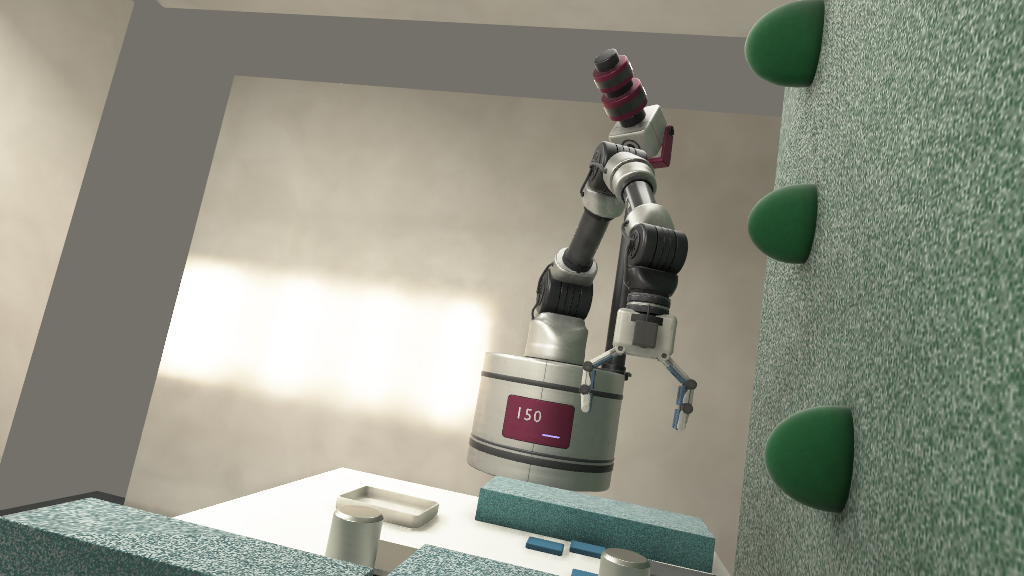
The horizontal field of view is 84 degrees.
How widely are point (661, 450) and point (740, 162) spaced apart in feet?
4.949

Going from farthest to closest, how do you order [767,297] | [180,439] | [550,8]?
[180,439]
[550,8]
[767,297]

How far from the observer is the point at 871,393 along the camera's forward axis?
2.934ft

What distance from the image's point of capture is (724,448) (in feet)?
8.844

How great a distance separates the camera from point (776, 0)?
2085 mm

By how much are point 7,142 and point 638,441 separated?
10.139ft

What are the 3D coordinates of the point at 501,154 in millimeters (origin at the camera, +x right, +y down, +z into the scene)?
(-58, -739, 3145)

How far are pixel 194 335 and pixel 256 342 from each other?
0.398 metres

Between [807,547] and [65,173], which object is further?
[65,173]

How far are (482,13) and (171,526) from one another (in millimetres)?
2406

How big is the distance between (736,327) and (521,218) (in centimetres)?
122.4

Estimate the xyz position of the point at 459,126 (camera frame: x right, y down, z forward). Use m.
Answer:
(-0.297, -0.915, 3.217)

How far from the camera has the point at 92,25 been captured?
2.691 metres

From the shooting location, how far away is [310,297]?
10.460 feet

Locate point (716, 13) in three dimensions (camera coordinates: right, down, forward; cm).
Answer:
(79.5, -106.7, 220.8)

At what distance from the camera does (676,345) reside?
2.813m

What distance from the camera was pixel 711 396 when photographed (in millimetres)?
2745

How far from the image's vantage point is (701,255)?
2.869 metres

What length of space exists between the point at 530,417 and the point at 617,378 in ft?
0.733

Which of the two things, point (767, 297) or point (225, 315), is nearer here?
point (767, 297)

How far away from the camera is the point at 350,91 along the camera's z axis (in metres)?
3.375

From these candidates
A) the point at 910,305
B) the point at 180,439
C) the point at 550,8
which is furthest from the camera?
the point at 180,439

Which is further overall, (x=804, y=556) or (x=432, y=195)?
(x=432, y=195)
